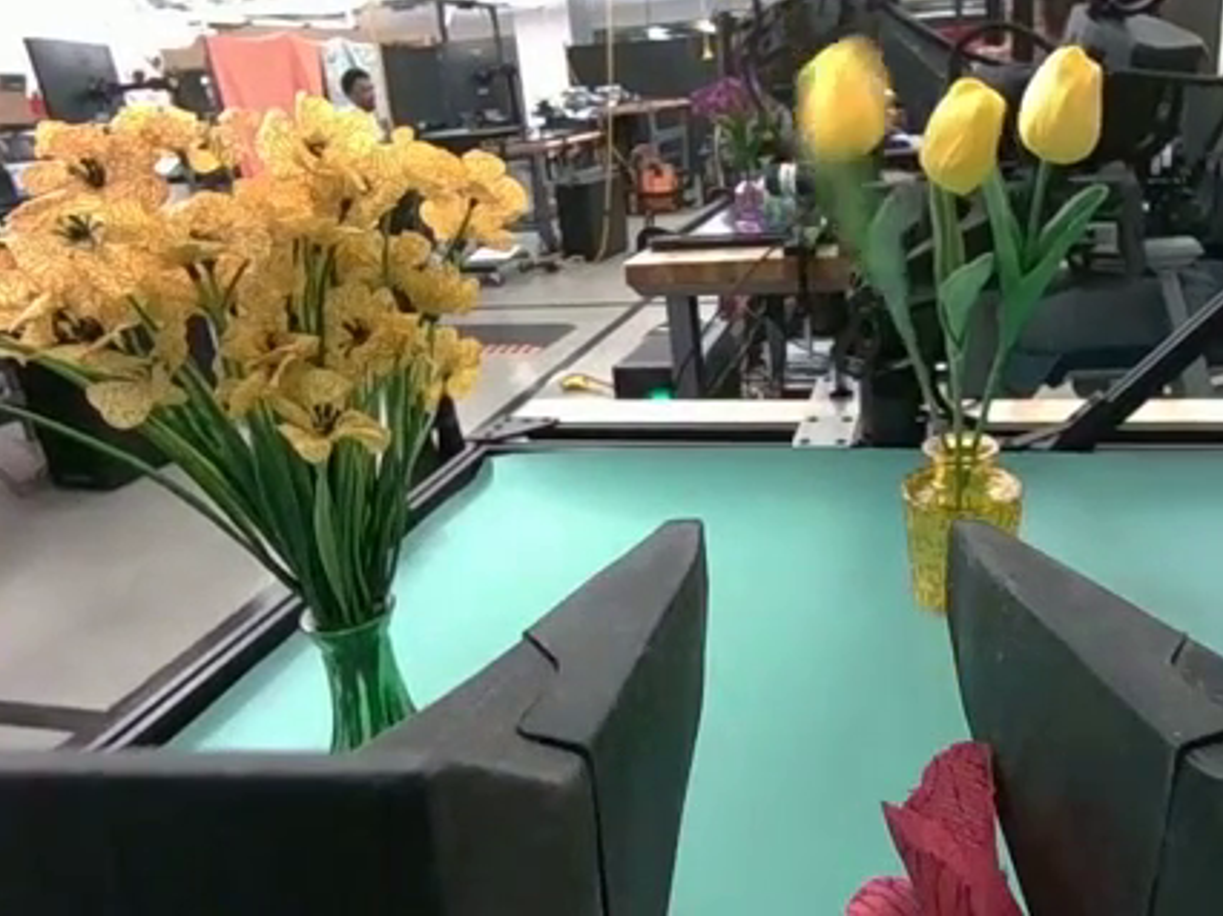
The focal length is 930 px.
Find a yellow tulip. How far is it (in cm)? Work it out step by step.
Pixel: (1063, 101)
Endpoints: (1020, 106), (1100, 106)
Size in pixels = 1100 - 1020 = 80 px
Physical size ~ 3.6 cm
Distance = focal length * physical size / size in pixels = 930 * 3.6 / 80 = 41.9 cm
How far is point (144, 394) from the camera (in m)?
0.285
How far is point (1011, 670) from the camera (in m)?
0.085
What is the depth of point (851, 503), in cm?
72.1
